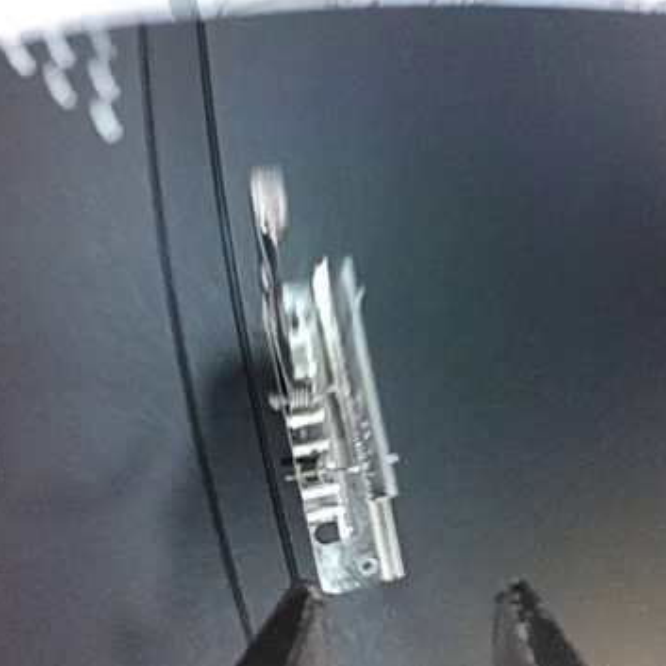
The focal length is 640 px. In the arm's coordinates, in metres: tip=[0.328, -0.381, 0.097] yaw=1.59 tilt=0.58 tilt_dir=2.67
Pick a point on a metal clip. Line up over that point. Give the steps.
Metal clip: at (344, 474)
Going straight down, the gripper lands at: (309, 466)
Gap right in the image: about 0.012 m
Gap up in the image: about -0.003 m
Image right, in the arm's axes = (cos(yaw), sin(yaw)) = (cos(1.59), sin(1.59)) = (-0.019, 1.000)
Image up, in the arm's axes = (-sin(yaw), cos(yaw)) = (-1.000, -0.019)
Move = gap right * image right + gap up * image up = 0.012 * (-0.019, 1.000) + (-0.003) * (-1.000, -0.019) = (0.003, 0.012) m
Target = tip + move = (0.328, -0.381) + (0.003, 0.012) = (0.331, -0.369) m
Length of the move = sqrt(0.003^2 + 0.012^2) = 0.012 m
Already lined up (within 0.02 m)? 0.012 < 0.02, so yes
